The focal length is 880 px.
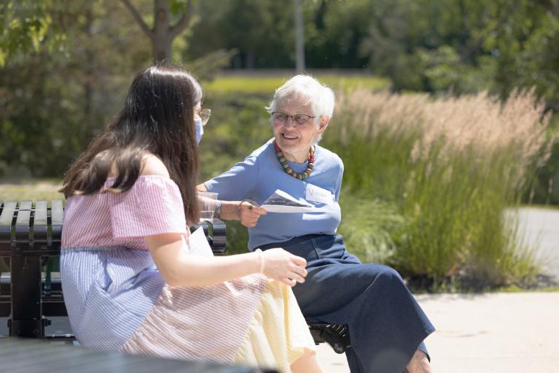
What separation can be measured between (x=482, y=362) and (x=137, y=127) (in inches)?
96.8

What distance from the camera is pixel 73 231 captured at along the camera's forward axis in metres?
2.67

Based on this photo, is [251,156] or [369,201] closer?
[251,156]

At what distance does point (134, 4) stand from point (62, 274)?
15.6m

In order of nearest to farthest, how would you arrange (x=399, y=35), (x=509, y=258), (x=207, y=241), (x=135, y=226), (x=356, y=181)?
(x=135, y=226), (x=207, y=241), (x=509, y=258), (x=356, y=181), (x=399, y=35)

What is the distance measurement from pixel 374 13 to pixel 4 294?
62.0m

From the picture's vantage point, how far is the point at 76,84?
18748 millimetres

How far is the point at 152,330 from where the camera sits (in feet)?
8.34

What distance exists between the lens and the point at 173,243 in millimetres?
2517

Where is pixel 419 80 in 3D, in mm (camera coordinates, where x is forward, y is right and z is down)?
(35627, 5672, -4313)

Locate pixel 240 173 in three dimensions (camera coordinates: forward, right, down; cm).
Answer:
(354, -16, -5)

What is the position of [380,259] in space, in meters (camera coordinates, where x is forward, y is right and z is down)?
(6.36, 0.73, 0.53)

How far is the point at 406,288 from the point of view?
311 centimetres

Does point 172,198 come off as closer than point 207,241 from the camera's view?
Yes

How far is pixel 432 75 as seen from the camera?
70.8 feet

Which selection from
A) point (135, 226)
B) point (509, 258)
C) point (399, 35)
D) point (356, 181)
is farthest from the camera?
point (399, 35)

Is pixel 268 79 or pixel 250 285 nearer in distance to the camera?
pixel 250 285

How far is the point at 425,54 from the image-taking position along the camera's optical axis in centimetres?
2313

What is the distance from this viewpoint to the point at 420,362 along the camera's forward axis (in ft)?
10.4

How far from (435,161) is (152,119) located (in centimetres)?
414

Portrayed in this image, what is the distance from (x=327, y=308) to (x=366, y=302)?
161mm

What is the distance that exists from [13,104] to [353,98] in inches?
454

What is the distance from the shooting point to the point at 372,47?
55.2 m
